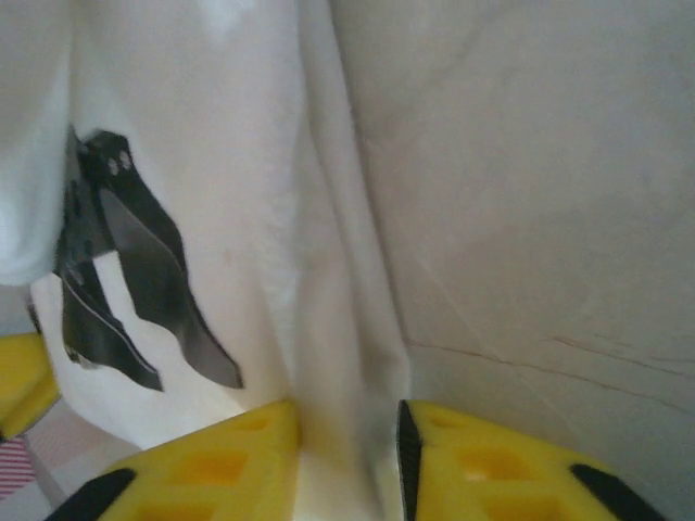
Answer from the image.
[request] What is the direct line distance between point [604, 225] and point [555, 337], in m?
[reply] 0.021 metres
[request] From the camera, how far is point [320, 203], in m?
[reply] 0.088 metres
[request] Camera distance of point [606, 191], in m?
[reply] 0.062 metres
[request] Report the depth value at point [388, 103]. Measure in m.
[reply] 0.080 metres
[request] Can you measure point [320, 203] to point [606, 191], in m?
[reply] 0.050 metres
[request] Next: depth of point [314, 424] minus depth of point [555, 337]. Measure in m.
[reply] 0.021 metres
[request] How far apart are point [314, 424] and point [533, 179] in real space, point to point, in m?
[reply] 0.067 metres
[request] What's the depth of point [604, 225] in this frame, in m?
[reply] 0.064 metres
